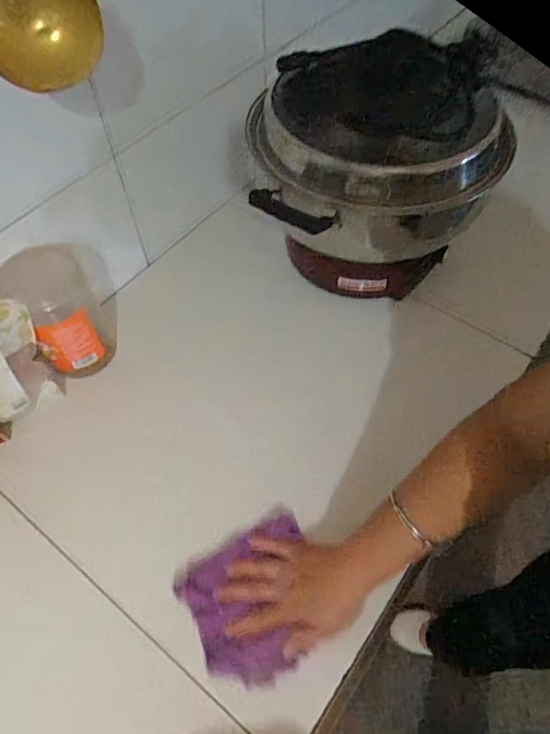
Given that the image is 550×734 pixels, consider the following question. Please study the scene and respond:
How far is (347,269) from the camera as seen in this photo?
2.386 ft

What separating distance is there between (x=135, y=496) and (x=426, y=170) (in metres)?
0.674

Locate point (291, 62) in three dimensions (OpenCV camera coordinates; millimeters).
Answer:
(21, -390, 639)

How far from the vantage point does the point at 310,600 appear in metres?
0.528

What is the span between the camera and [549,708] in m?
0.409

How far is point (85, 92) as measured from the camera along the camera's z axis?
56.4 centimetres

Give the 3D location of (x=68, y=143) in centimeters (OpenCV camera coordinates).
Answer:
(-25.6, -27.7, 61.7)

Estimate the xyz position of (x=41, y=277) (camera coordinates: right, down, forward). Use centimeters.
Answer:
(-28.9, -11.0, 61.6)

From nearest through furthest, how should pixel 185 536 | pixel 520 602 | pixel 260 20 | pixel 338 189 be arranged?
pixel 520 602 < pixel 338 189 < pixel 260 20 < pixel 185 536

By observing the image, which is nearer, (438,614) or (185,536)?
(438,614)

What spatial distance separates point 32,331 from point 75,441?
0.255 m

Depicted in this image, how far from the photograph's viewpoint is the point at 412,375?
0.771 m

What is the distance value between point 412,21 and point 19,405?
3.866 feet

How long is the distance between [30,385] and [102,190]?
11.40 inches

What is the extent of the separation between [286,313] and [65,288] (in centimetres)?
49.0

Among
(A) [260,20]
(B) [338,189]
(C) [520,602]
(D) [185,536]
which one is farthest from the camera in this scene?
(D) [185,536]

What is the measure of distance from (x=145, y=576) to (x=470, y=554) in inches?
20.99

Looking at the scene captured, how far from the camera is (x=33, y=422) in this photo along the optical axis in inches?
30.00

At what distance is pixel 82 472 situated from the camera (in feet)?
2.663

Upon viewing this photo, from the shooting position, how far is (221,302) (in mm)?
958

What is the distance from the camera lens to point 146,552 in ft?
2.700

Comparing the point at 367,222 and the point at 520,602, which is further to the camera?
the point at 367,222

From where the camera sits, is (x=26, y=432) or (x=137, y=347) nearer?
(x=26, y=432)
